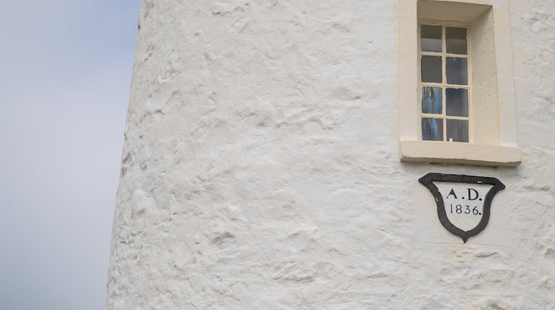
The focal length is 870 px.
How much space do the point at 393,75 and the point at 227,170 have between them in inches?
57.9

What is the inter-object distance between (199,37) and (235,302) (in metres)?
2.28

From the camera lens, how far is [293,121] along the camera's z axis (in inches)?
262

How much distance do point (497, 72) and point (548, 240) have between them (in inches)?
52.8

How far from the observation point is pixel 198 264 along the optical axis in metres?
6.70

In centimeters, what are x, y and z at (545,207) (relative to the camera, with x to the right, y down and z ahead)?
(203, 40, 655)

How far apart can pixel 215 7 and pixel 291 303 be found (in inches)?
102

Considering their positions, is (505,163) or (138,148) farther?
(138,148)

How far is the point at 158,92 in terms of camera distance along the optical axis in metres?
7.66

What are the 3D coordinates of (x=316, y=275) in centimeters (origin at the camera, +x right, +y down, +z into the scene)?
(28, 86, 629)

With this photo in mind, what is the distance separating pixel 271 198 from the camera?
6.54 metres

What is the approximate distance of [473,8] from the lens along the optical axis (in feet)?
22.6

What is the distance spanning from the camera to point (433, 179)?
6352mm

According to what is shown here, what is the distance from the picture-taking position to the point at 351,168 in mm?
6443

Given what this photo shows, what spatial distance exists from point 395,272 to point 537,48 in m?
2.20

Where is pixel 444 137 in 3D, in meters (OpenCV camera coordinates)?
(1.33, -0.14, 6.92)

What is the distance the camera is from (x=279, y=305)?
248 inches

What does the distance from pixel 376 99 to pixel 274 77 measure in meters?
0.83

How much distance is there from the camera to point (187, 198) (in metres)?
6.94

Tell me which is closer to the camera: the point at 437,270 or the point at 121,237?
the point at 437,270
